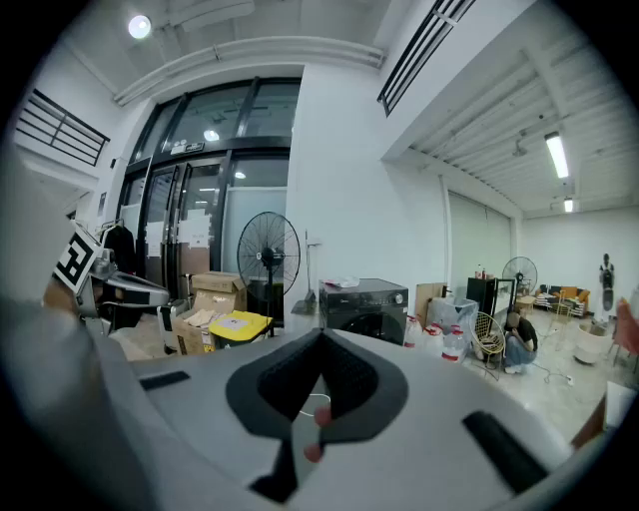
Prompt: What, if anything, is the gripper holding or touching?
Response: The gripper does not clearly appear to be holding anything, although small reddish round shapes are visible in the gap between its dark jaws.

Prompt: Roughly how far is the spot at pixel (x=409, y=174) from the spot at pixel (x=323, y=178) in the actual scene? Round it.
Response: 1.3 meters

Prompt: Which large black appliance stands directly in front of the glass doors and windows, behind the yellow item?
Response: A black standing fan

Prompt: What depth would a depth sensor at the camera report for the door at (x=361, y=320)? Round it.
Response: 0.9 meters

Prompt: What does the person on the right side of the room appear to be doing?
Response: Crouching near the floor

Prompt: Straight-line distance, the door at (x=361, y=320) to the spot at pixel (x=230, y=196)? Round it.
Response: 2.2 meters

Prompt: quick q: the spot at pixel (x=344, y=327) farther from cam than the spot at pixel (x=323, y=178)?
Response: no

